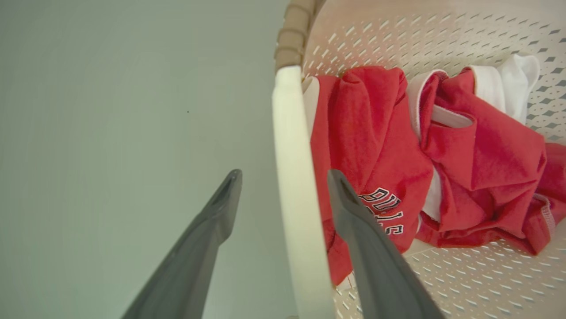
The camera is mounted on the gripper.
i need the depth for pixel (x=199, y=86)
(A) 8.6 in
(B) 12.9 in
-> A
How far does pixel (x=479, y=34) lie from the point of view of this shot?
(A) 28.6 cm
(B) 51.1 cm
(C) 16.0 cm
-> C
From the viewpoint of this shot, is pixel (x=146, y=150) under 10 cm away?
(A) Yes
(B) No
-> B
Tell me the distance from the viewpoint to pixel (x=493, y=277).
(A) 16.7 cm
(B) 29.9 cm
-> A
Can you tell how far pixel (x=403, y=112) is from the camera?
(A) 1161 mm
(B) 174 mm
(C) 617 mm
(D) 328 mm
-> B
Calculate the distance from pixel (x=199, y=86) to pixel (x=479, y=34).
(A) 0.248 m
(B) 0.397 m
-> A
